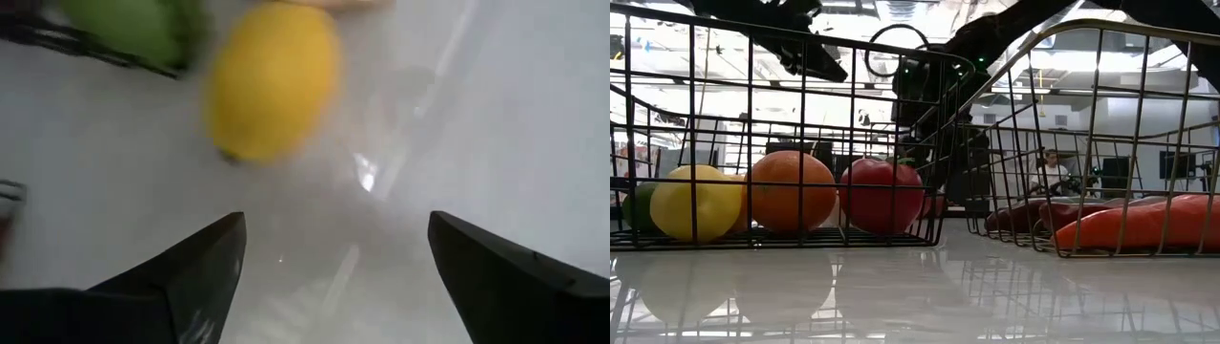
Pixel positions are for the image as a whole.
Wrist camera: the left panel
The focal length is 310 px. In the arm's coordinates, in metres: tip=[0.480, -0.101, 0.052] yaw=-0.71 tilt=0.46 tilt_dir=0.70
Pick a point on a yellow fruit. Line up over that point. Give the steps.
Yellow fruit: at (272, 81)
Going straight down, the gripper lands at: (321, 219)
Error right in the image ≈ -0.024 m
Error up in the image ≈ 0.053 m
Image right, in the arm's axes = (cos(yaw), sin(yaw)) = (cos(-0.71), sin(-0.71)) = (0.758, -0.652)
Image up, in the arm's axes = (-sin(yaw), cos(yaw)) = (0.652, 0.758)
Move = error right × image right + error up × image up = -0.024 × (0.758, -0.652) + 0.053 × (0.652, 0.758) = (0.016, 0.056) m
New position = tip + move = (0.480, -0.101) + (0.016, 0.056) = (0.496, -0.045) m
Distance to move = √(0.016² + 0.056²) = 0.058 m
Already lined up (within 0.02 m)? 0.058 ≥ 0.02, so no
